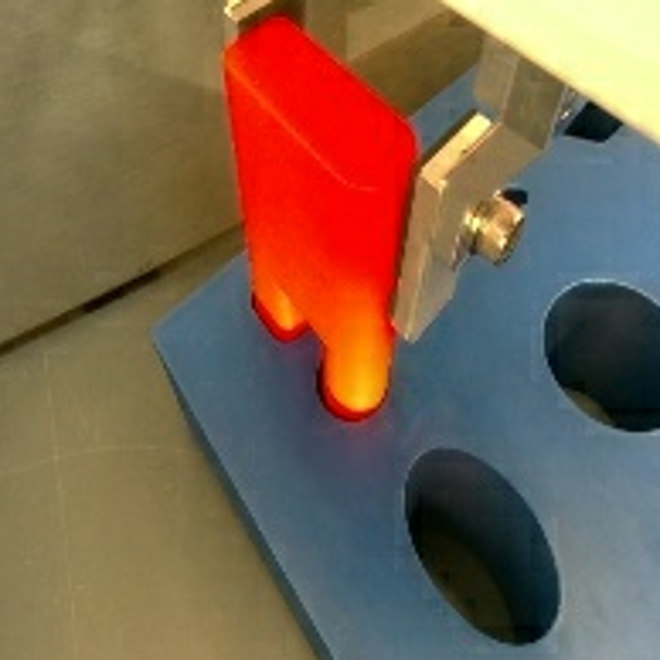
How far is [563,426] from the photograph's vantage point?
18.7cm

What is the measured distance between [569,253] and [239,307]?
136 mm

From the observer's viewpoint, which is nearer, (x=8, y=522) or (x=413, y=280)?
(x=413, y=280)

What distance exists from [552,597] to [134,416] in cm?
16.6

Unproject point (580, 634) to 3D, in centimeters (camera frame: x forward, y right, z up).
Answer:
(13.5, 6.2, -5.7)

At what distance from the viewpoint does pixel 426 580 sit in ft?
0.546

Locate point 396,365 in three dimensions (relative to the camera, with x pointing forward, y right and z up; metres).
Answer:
(0.203, 0.025, -0.010)

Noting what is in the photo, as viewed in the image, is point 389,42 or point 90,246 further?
point 389,42

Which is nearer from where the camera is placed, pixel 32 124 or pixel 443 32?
pixel 32 124

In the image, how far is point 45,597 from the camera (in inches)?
7.46

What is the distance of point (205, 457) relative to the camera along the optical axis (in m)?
0.212

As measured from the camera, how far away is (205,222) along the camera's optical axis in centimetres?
25.8

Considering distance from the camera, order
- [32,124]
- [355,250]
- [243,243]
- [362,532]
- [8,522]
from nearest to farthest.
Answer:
1. [355,250]
2. [362,532]
3. [8,522]
4. [32,124]
5. [243,243]

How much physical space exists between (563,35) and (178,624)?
0.174 metres

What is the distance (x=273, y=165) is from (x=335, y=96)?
0.89 inches

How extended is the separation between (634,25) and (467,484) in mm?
142

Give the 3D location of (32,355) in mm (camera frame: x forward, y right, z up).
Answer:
(242, -140, -9)

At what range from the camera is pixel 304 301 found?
17.3cm

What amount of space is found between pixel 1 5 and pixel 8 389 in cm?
12.8

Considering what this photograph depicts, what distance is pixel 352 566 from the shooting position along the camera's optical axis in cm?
16.2

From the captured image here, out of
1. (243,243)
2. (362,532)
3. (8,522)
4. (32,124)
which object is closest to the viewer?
(362,532)

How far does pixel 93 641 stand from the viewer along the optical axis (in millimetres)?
182

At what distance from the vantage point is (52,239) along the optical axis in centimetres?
24.0
